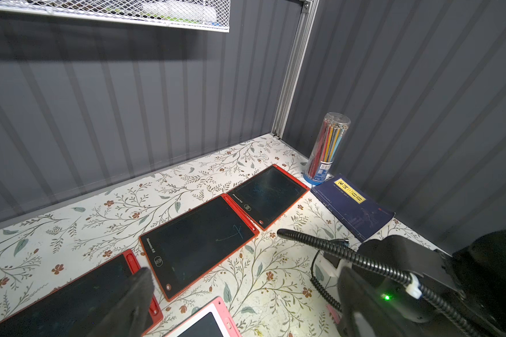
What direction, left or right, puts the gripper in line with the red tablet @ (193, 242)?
left
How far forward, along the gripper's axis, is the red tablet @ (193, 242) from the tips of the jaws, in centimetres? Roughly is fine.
23
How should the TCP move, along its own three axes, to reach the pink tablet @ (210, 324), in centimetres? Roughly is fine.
5 to the left, then 27 down, then 11 forward
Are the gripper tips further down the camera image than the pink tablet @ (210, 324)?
no
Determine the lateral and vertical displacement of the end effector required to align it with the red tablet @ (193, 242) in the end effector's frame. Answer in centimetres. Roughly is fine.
11 to the left, then 23 down
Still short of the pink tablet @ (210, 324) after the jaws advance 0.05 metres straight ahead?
yes
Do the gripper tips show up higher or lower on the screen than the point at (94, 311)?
higher
